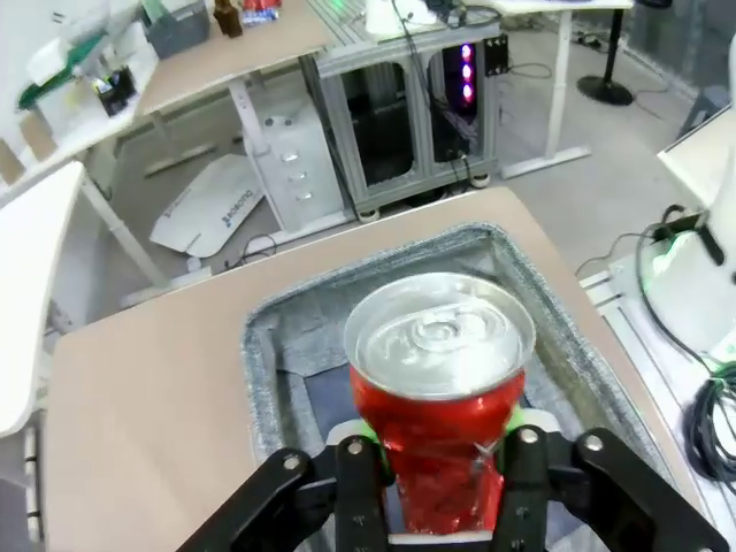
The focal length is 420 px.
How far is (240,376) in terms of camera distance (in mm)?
367

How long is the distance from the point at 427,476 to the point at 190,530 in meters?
0.277

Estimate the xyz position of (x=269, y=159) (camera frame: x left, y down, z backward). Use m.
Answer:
(0.349, -0.434, -1.403)

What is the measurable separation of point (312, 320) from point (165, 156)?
2344 millimetres

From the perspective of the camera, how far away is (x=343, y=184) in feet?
5.303

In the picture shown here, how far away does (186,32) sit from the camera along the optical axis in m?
1.286

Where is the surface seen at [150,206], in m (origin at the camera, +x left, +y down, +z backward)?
(1.133, -0.393, -1.938)

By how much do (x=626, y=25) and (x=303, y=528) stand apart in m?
3.463

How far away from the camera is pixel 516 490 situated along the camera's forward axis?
81 mm

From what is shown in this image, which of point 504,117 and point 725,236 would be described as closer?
point 725,236

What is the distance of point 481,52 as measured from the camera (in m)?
1.220

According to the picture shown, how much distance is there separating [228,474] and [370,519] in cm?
28.4

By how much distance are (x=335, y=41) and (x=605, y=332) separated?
121.6 centimetres

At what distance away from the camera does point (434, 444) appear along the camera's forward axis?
10.7 centimetres

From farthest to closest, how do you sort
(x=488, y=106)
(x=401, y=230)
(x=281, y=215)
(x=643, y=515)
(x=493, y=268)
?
(x=281, y=215) → (x=488, y=106) → (x=401, y=230) → (x=493, y=268) → (x=643, y=515)

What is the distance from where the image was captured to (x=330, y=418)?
1.057 feet

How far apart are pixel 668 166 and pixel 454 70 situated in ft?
3.360

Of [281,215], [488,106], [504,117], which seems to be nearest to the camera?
[488,106]

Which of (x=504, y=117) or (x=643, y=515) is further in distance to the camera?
(x=504, y=117)

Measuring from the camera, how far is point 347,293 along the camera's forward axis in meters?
0.336

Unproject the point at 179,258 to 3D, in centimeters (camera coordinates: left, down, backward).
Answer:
(82.3, -10.5, -169.5)

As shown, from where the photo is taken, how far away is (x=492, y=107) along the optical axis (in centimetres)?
138.9

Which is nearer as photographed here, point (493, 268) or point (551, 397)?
point (551, 397)
